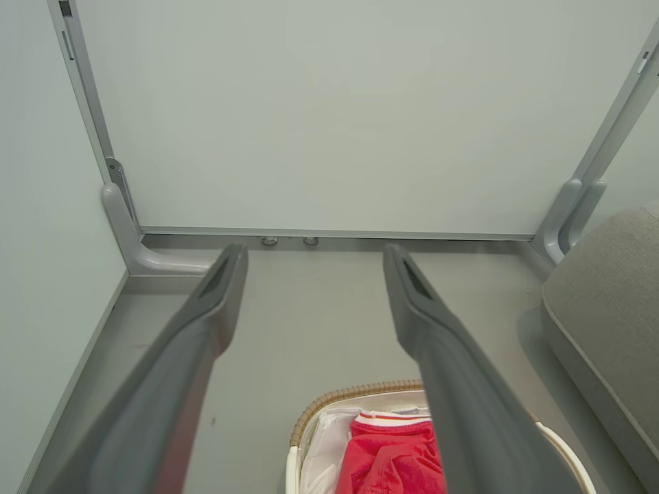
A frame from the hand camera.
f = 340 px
is the spot at <152, 257> closer than 40 cm to the camera No.
Report the depth value at the spot at <465, 243>. I need it in cm. Number only. 92.9
Is distance camera to the spot at <380, 464> smaller than 17 cm? No.
please estimate depth for the spot at <616, 427>
I need it in cm. Number only. 49.9
Quick one: depth of the spot at <333, 77>? I need it in cm. Number only. 55.6
Now find how far the spot at <117, 33> is from the spot at <380, 464>. I need it in cm. Number only. 67.6
Which object lies further away from the lens, the spot at <519, 79> or the spot at <117, 33>? spot at <519, 79>
I want to know how far the spot at <465, 243> is from the spot at <519, 79>. I need it in cm. Number only. 43.7
